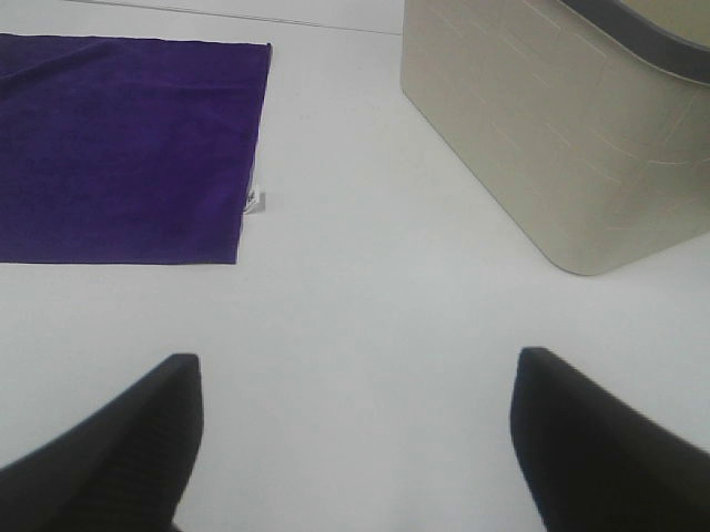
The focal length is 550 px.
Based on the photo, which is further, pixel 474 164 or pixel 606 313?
pixel 474 164

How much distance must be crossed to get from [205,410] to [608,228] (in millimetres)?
300

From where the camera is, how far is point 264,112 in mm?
569

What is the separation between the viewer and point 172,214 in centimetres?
46.6

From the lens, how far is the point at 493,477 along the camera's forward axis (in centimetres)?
34.2

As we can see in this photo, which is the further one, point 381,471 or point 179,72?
point 179,72

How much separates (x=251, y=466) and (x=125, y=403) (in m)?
0.270

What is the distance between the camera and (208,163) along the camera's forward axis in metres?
0.508

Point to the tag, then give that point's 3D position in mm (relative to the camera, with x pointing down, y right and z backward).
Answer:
(255, 202), at (-39, -87, -484)

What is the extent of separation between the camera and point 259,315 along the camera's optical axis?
0.410 metres

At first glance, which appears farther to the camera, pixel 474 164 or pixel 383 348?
pixel 474 164

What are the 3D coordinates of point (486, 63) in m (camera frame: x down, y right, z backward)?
(-0.143, 0.102, -0.434)

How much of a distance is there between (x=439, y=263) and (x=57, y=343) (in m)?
0.287

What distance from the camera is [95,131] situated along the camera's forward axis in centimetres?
52.7

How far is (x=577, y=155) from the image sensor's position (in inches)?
14.60

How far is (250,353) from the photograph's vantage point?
39.0 centimetres

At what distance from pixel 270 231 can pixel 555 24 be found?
0.852ft

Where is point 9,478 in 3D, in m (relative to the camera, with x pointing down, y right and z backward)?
(0.030, -0.045, -0.073)
